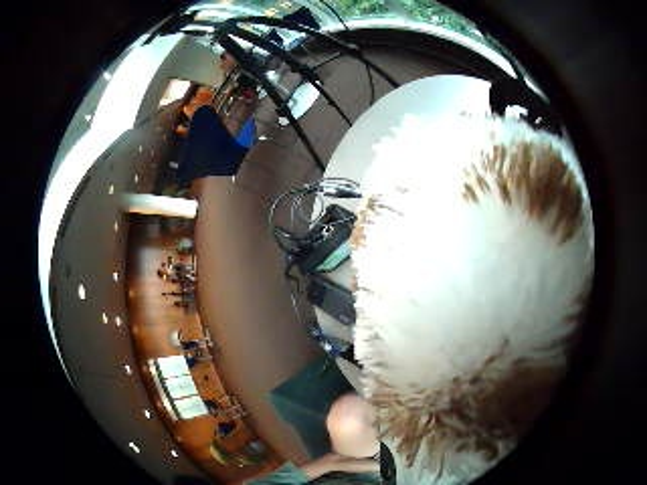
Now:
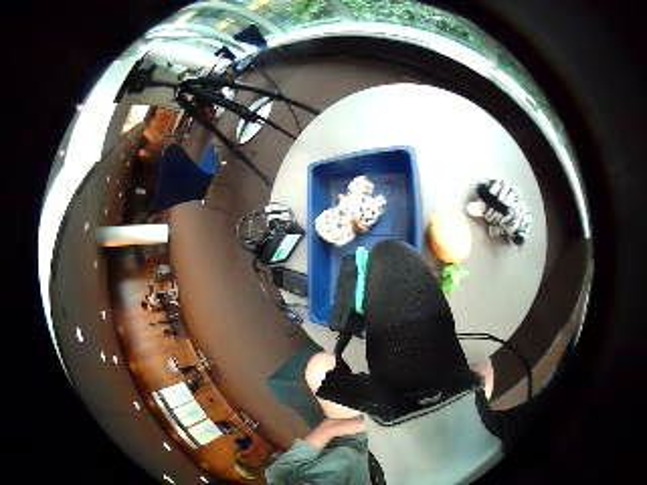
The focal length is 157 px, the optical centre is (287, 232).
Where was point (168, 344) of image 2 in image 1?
[176, 316]
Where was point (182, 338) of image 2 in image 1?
[192, 312]
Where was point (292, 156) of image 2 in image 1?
[368, 133]
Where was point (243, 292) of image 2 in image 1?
[263, 284]
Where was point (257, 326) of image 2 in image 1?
[270, 322]
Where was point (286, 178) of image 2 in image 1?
[356, 161]
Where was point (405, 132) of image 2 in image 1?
out of view
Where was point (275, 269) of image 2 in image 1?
[320, 285]
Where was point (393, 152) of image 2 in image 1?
out of view
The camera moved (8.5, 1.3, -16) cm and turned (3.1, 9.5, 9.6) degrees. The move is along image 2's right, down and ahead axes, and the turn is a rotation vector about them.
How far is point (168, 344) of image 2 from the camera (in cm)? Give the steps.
Same point in image 1: (176, 316)
Lens distortion: too large to triangulate
Depth ≈ 280.8 cm
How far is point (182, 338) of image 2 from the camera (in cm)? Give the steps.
Same point in image 1: (192, 312)
Lens distortion: too large to triangulate
Depth ≈ 312.0 cm
